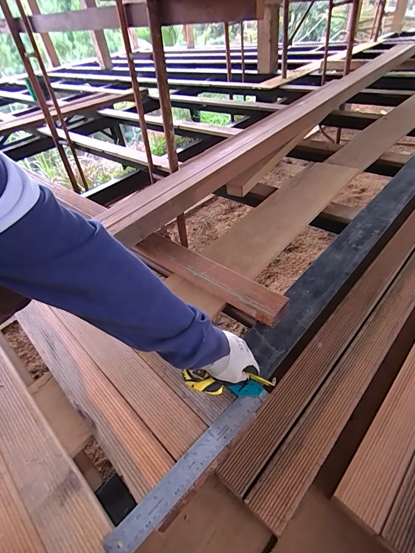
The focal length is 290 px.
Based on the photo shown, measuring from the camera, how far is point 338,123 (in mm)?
1820

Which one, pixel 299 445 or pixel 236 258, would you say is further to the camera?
pixel 236 258

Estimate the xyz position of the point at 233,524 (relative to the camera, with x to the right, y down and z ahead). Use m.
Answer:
(0.045, 0.429, 0.500)

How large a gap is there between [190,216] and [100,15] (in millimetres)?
1654

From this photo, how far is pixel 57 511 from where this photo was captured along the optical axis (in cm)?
41.2

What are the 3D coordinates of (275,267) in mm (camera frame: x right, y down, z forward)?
(502, -65, 2141)

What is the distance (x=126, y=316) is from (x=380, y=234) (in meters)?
0.823

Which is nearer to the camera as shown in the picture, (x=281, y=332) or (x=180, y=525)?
(x=180, y=525)

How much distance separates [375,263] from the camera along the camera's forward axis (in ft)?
2.744

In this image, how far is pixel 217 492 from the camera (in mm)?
532

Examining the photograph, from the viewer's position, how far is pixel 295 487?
0.490 m

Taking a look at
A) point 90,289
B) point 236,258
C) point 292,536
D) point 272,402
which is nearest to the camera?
point 90,289

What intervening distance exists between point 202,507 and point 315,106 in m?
1.542

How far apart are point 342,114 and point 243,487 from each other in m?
2.085

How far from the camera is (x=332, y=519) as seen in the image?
1.577 ft

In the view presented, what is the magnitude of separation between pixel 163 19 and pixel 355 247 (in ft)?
3.446

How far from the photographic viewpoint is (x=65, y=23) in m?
1.462

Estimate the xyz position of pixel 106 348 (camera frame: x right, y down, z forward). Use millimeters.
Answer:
(-208, 149, 607)

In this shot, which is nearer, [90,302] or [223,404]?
[90,302]

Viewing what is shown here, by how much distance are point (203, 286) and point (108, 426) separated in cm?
37.5

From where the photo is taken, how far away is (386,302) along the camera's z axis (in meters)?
0.747

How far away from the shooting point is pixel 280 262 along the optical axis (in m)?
2.177

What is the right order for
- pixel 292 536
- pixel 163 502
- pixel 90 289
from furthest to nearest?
pixel 292 536
pixel 163 502
pixel 90 289
